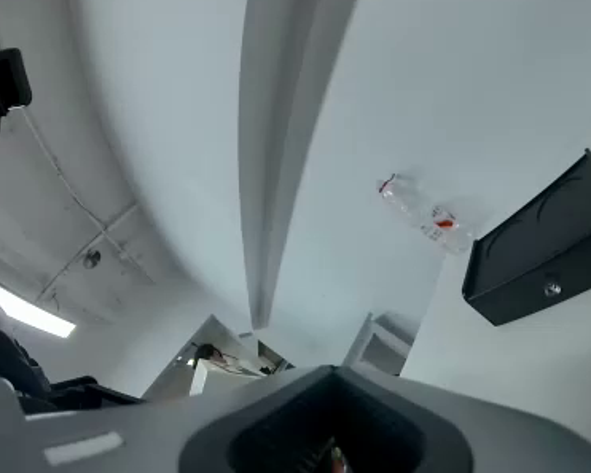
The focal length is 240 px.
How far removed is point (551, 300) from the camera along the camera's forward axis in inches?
7.45

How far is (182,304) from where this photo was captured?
3.340 metres

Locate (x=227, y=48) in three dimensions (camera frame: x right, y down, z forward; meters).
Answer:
(-0.172, -0.439, 0.493)

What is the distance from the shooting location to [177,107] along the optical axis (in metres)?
0.785

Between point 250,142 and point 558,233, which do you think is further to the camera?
point 250,142

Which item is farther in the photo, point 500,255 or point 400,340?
point 400,340

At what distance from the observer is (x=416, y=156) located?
0.552 meters

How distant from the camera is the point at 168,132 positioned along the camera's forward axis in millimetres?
956

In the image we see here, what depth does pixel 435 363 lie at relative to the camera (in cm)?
36.1

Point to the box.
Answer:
[559,241]

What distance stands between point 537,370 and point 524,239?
0.170m

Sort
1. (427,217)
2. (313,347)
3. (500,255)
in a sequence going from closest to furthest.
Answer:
(500,255)
(427,217)
(313,347)

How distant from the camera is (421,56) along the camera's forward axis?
397mm

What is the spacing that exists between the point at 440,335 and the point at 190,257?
2288 mm

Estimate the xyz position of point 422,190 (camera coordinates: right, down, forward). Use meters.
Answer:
(0.344, -0.132, 0.596)

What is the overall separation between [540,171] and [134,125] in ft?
5.447

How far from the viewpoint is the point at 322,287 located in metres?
1.295

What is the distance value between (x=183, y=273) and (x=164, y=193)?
2.219 m
